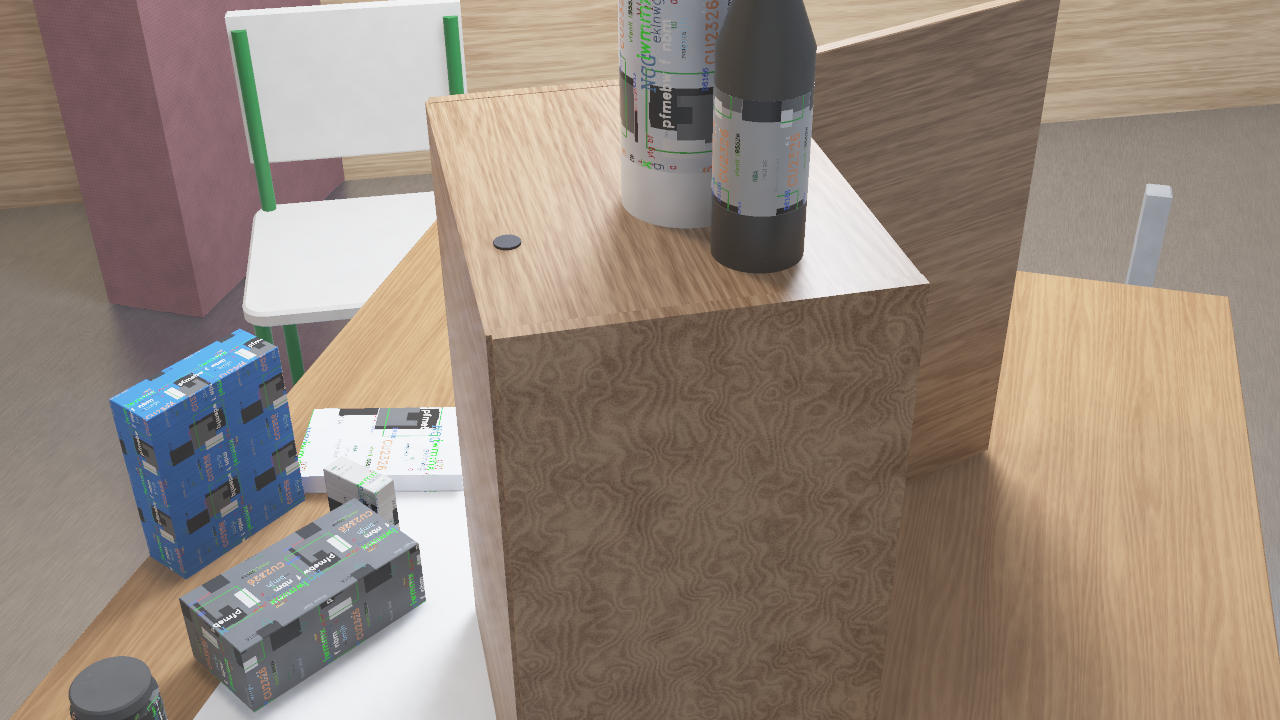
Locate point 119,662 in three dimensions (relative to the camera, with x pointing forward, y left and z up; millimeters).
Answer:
(1215, 453, -263)

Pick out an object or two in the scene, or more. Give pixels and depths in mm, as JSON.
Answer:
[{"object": "box", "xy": [303, 602], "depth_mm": 1304}, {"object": "book", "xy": [386, 446], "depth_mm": 1594}]

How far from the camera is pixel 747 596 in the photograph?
3.189 feet

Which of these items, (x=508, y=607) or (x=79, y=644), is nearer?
(x=508, y=607)

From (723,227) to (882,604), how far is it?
0.318 m

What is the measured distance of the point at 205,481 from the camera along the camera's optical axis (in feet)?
4.667

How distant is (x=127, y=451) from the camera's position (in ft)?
4.570

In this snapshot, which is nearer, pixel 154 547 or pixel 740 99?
pixel 740 99

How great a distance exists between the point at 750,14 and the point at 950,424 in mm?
850

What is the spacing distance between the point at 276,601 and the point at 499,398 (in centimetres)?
57.2

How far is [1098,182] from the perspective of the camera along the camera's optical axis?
3.808 m

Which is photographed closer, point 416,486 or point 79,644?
point 79,644

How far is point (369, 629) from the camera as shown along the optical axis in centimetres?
136.8

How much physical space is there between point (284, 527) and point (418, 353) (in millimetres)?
358

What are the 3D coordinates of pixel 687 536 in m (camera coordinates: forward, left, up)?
(0.929, -0.032, -0.117)

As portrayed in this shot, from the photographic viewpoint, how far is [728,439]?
0.892 meters

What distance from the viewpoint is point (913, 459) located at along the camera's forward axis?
1542 mm

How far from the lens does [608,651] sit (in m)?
0.970
